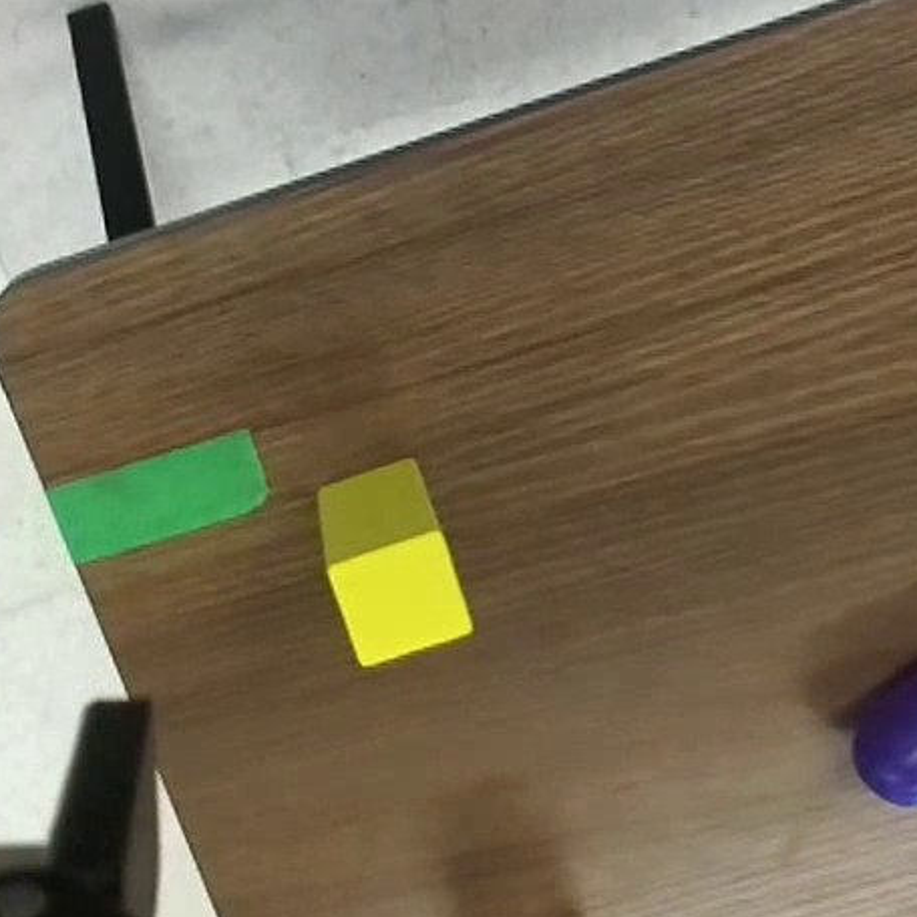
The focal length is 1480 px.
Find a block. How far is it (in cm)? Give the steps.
Pixel: (391, 572)
Edge pixels: (331, 582), (446, 544)
Apparent span = √((446 − 331)² + (582 − 544)²) = 121 px
True span ≈ 2.9 cm
Distance from the camera = focal length × true span / apparent span = 1480 × 2.9 / 121 = 35.5 cm
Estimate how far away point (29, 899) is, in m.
0.114
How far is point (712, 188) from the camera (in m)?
0.383
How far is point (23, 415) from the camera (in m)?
0.404
